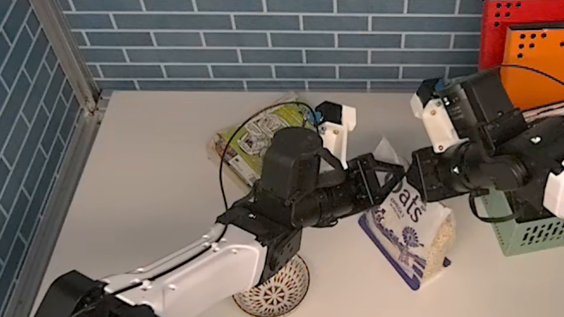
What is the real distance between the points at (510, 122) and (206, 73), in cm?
75.2
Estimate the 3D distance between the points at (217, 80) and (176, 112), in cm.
10.6
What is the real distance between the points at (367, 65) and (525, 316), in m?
0.544
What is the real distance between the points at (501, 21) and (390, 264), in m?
0.413
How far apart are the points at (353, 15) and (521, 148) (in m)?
0.592
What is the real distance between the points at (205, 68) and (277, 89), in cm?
14.4
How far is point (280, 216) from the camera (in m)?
0.703
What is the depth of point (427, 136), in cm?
76.7
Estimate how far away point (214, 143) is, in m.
1.099
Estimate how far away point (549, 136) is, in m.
0.611
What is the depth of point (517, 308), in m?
1.022
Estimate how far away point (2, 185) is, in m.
0.984
